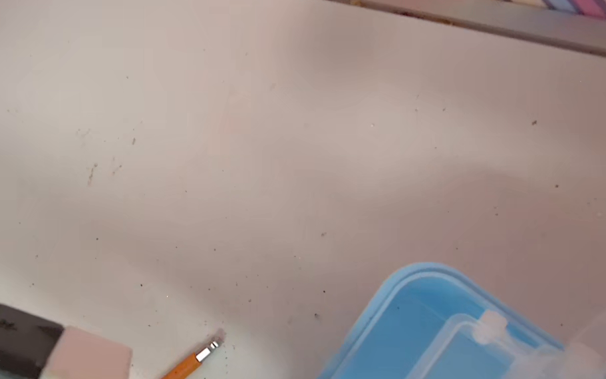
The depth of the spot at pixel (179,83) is 41.1cm.
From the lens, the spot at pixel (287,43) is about 40.0cm away.
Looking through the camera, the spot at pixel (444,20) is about 39.0cm away.
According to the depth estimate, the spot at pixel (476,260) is 31.3cm from the camera.
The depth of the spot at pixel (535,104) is 34.2cm.
